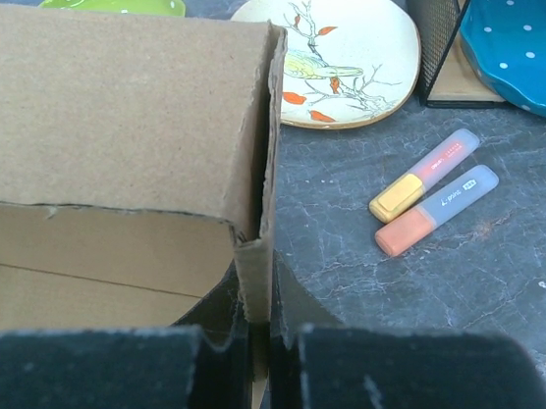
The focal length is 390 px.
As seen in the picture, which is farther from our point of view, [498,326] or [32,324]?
[498,326]

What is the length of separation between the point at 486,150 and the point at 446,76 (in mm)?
80

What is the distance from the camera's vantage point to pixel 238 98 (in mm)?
86

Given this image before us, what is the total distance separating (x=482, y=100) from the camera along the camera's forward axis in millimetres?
356

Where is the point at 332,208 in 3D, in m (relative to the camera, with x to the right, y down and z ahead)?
(0.050, 0.003, 0.324)

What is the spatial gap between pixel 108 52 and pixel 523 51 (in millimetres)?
395

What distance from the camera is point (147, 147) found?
0.255 feet

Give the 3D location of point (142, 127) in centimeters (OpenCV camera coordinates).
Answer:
(-2.8, -1.6, 8.1)

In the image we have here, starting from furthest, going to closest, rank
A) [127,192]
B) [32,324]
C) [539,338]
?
[539,338]
[32,324]
[127,192]

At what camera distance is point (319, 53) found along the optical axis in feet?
1.287

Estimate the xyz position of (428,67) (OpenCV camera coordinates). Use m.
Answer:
(0.141, -0.124, 0.347)

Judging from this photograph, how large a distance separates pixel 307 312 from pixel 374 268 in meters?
0.226

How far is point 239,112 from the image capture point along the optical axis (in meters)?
0.084

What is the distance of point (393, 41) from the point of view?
38.2 cm

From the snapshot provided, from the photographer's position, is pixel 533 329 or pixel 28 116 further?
pixel 533 329

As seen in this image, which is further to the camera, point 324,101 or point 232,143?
point 324,101

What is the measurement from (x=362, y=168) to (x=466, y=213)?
3.63 inches

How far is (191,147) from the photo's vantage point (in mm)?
78

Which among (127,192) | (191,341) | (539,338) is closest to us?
(191,341)

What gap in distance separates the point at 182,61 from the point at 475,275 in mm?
281

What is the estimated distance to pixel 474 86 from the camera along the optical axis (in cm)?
35.6

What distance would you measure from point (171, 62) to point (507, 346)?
88mm

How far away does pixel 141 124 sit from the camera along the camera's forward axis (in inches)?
3.21
